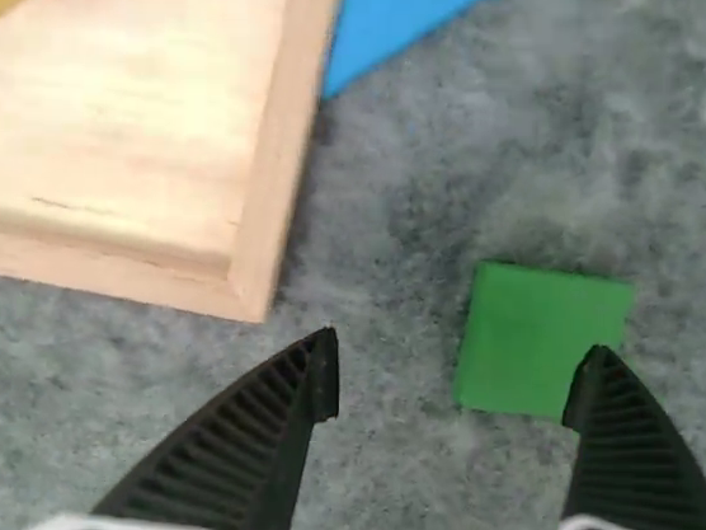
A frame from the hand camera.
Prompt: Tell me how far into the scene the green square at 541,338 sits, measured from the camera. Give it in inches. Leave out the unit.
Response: 5.3

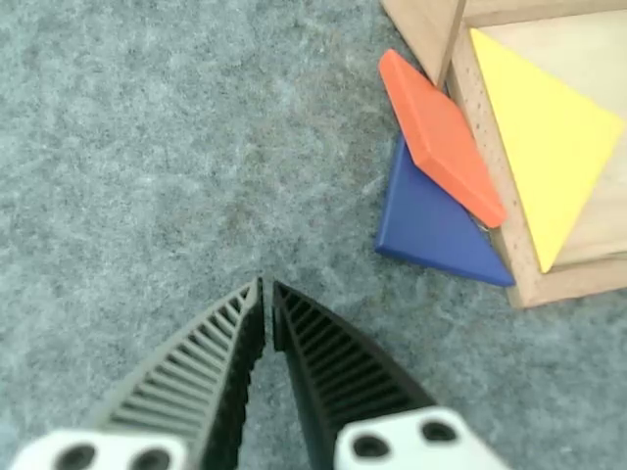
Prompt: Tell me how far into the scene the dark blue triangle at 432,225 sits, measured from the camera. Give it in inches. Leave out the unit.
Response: 5.6

